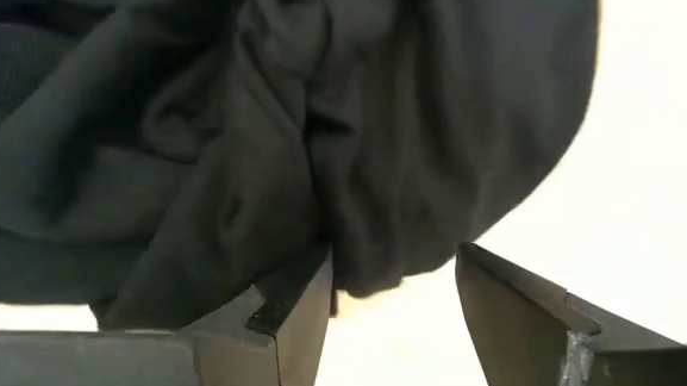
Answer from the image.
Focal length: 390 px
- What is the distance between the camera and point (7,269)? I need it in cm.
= 11.0
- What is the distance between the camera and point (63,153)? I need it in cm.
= 10.3
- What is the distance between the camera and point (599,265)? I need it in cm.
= 16.6
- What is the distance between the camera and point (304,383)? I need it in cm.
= 8.0
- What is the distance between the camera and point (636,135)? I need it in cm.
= 17.8
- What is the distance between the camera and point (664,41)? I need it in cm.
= 18.8
